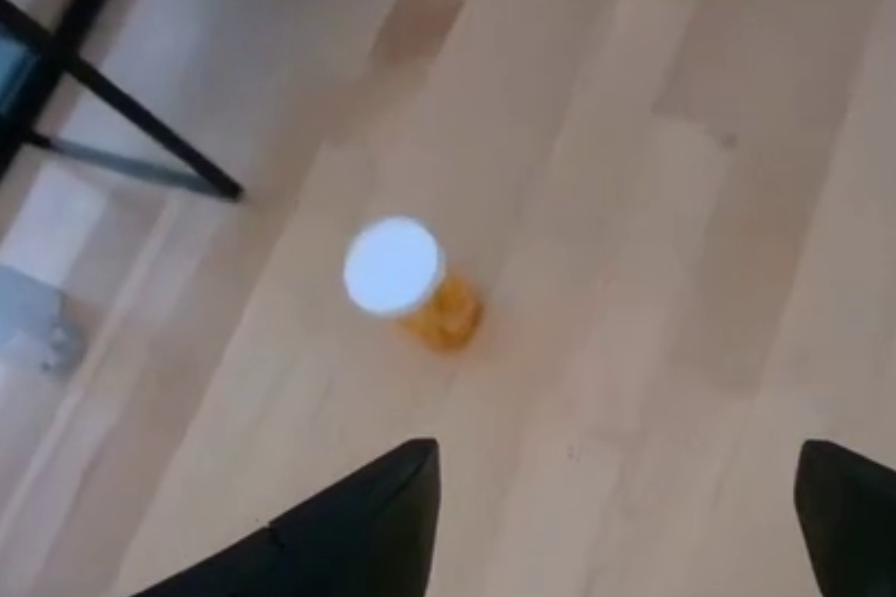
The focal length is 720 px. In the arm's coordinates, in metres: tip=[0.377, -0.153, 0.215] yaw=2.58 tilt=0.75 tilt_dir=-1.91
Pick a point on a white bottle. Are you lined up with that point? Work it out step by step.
White bottle: at (1, 310)
Going straight down, the gripper lands at: (679, 588)
Error right in the picture ≈ -0.360 m
Error up in the picture ≈ 0.149 m
Picture right, in the arm's axes = (cos(yaw), sin(yaw)) = (cos(2.58), sin(2.58)) = (-0.846, 0.533)
Picture up, in the arm's axes = (-sin(yaw), cos(yaw)) = (-0.533, -0.846)
Move = error right × picture right + error up × picture up = -0.360 × (-0.846, 0.533) + 0.149 × (-0.533, -0.846) = (0.225, -0.318) m
Target = tip + move = (0.377, -0.153) + (0.225, -0.318) = (0.602, -0.471) m
Length of the move = √(0.225² + (-0.318)²) = 0.390 m
Lined up (within 0.02 m)? 0.390 ≥ 0.02, so no
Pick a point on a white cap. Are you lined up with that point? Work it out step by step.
White cap: at (397, 255)
Going straight down, the gripper lands at: (679, 588)
Error right in the picture ≈ -0.110 m
Error up in the picture ≈ 0.137 m
Picture right, in the arm's axes = (cos(yaw), sin(yaw)) = (cos(2.58), sin(2.58)) = (-0.846, 0.533)
Picture up, in the arm's axes = (-sin(yaw), cos(yaw)) = (-0.533, -0.846)
Move = error right × picture right + error up × picture up = -0.110 × (-0.846, 0.533) + 0.137 × (-0.533, -0.846) = (0.020, -0.175) m
Target = tip + move = (0.377, -0.153) + (0.020, -0.175) = (0.397, -0.328) m
Length of the move = √(0.020² + (-0.175)²) = 0.176 m
Lined up (within 0.02 m)? 0.176 ≥ 0.02, so no
